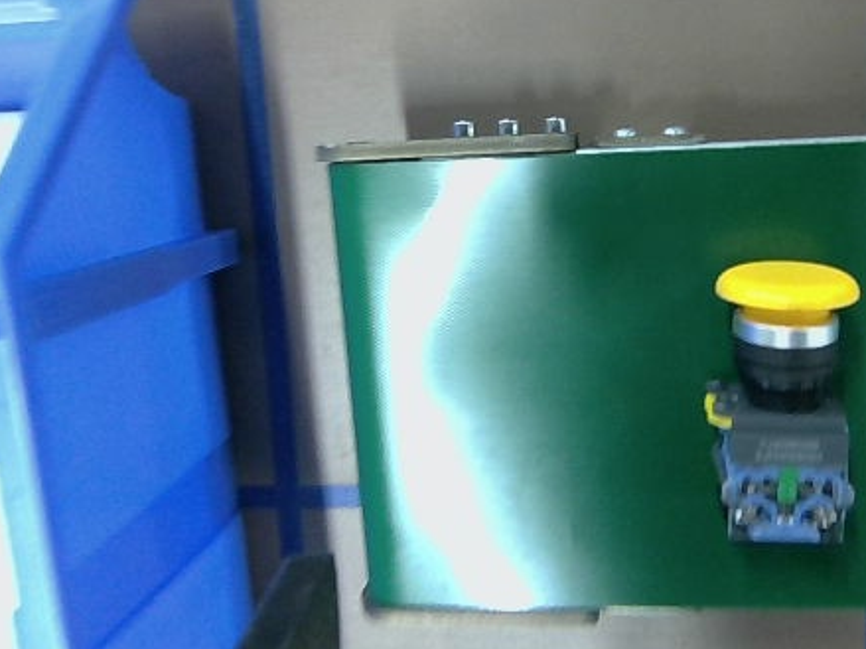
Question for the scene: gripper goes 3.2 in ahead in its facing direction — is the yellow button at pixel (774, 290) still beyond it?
yes
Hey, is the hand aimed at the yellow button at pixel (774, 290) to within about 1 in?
no
